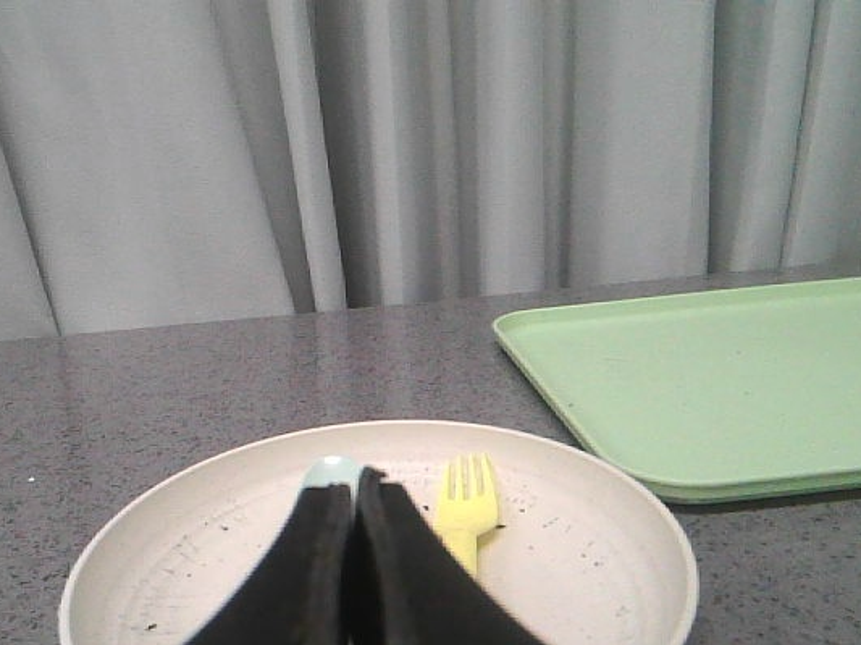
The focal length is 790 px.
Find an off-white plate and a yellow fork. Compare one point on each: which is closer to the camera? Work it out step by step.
Off-white plate: at (590, 571), depth: about 27.7 cm
Yellow fork: at (467, 497), depth: about 32.1 cm
Depths: 27.7 < 32.1
Closer to the camera: off-white plate
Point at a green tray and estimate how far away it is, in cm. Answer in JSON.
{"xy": [706, 380], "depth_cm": 43.6}
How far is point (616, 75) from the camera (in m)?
0.616
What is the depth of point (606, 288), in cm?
66.3
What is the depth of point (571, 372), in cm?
46.6
